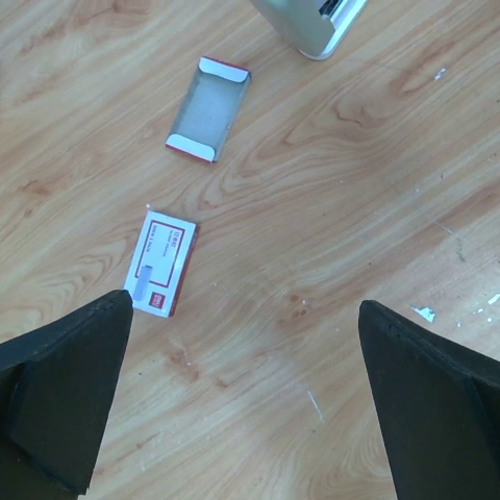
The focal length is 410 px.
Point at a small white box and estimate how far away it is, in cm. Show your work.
Location: (166, 242)
Edge pixels: (145, 310), (173, 218)
Apparent size = sqrt((173 - 145)^2 + (310 - 218)^2) = 96 px
Real size ≈ 6.8 cm
Depth = focal length * real size / apparent size = 410 * 6.8 / 96 = 29.0 cm
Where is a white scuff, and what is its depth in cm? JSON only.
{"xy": [427, 313], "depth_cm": 26.1}
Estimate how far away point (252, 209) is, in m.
0.29
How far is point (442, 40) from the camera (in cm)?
27.3
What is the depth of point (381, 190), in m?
0.27
